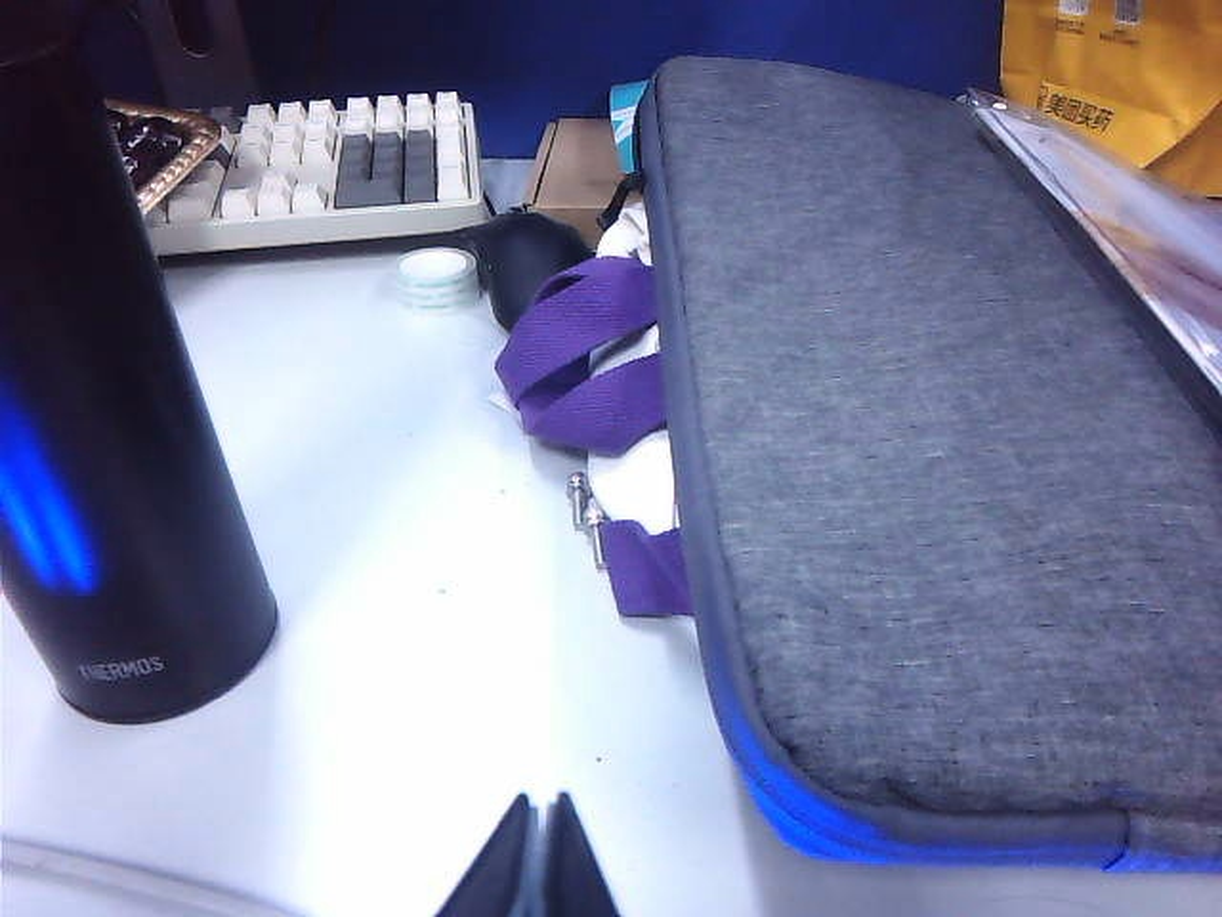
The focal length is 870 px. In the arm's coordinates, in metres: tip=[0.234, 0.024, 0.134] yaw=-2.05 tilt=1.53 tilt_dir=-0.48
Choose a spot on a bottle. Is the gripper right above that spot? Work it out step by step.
Bottle: at (134, 581)
Where the gripper would land: below the picture
Offset right in the picture ≈ -0.127 m
Offset up in the picture ≈ 0.117 m
Picture right, in the arm's axes = (cos(yaw), sin(yaw)) = (cos(-2.05), sin(-2.05)) = (-0.461, -0.887)
Picture up, in the arm's axes = (-sin(yaw), cos(yaw)) = (0.887, -0.461)
Move = offset right * picture right + offset up * picture up = -0.127 * (-0.461, -0.887) + 0.117 * (0.887, -0.461) = (0.162, 0.059) m
Goal = tip + move = (0.234, 0.024) + (0.162, 0.059) = (0.396, 0.083) m
Distance to move = sqrt(0.162^2 + 0.059^2) = 0.172 m
Lined up (within 0.02 m)? 0.172 >= 0.02, so no
